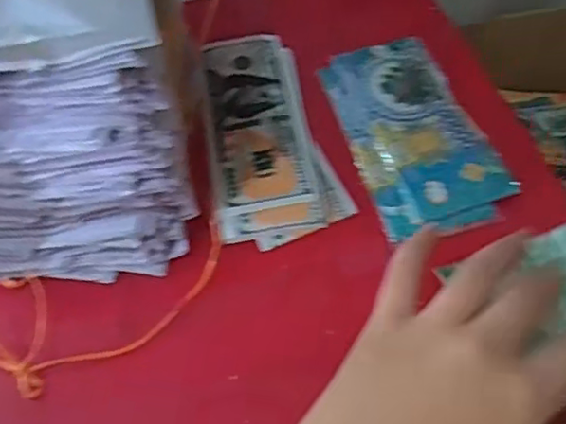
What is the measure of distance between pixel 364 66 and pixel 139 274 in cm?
20.9

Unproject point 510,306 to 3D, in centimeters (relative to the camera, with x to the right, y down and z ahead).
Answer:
(9.3, 3.9, 25.4)

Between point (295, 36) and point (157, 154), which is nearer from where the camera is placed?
point (157, 154)

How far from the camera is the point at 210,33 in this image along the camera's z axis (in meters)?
0.44

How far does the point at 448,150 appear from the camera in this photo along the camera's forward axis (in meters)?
0.38

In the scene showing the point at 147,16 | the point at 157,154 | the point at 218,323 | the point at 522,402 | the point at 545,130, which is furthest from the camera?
the point at 545,130

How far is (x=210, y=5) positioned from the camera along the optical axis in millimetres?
456

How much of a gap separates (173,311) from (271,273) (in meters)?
0.06

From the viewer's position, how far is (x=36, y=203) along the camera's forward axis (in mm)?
321

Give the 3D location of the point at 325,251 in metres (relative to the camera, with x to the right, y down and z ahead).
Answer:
(0.025, 0.023, 0.363)

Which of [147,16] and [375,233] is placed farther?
[375,233]

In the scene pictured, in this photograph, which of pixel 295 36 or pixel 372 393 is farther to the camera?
pixel 295 36

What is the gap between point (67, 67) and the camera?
0.869 ft

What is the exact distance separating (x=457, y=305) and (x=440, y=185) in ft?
0.43

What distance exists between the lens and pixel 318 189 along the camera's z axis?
0.38 metres

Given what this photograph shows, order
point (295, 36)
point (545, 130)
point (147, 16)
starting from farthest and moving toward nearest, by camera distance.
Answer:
1. point (545, 130)
2. point (295, 36)
3. point (147, 16)

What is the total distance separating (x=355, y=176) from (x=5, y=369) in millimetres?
228

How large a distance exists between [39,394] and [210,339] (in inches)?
3.66

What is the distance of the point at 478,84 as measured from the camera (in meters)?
0.42

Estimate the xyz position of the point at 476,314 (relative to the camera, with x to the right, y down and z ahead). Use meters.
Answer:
(0.078, 0.041, 0.249)

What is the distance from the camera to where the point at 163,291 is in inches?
13.87

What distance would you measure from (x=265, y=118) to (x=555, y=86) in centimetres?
78.9

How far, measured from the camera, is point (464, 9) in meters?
0.84
